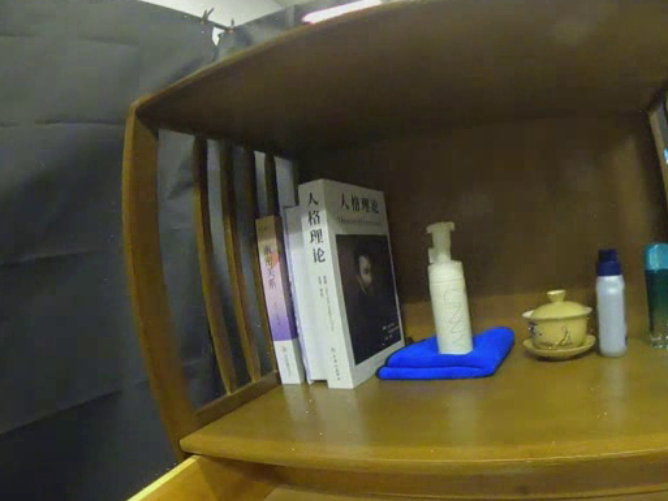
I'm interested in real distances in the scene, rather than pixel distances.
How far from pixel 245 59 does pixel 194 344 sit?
84.4 centimetres

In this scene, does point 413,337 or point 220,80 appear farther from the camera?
point 413,337

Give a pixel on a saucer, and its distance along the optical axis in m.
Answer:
(560, 352), 0.418 m

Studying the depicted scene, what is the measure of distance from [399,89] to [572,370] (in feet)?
1.347

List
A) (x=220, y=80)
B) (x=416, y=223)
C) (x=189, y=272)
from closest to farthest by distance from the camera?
(x=220, y=80) → (x=416, y=223) → (x=189, y=272)

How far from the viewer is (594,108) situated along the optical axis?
1.608 ft

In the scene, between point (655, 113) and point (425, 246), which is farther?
point (425, 246)

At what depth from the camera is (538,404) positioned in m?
0.310

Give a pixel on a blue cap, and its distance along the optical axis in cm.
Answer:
[608,263], 41.3 cm

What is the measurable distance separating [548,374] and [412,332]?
26.7 cm

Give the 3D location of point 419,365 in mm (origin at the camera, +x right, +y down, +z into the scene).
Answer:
(97, 150, 464)

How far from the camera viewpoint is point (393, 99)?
49.2 centimetres

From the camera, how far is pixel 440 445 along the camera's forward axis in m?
0.272

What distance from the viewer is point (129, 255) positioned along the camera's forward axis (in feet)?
1.256

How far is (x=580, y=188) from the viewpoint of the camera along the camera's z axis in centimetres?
53.0

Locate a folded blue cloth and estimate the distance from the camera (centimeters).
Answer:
(435, 365), 45.4 centimeters

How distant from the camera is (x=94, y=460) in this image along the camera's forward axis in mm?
765

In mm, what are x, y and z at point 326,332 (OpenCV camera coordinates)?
(-10, 108, 488)

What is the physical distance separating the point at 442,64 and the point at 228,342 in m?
0.431

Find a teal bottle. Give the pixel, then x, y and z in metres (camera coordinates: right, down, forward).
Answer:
[660,294], at (0.382, 0.041, 0.398)

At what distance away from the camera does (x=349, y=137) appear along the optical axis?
0.626 metres

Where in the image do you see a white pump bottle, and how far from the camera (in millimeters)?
[451, 288], 503 millimeters
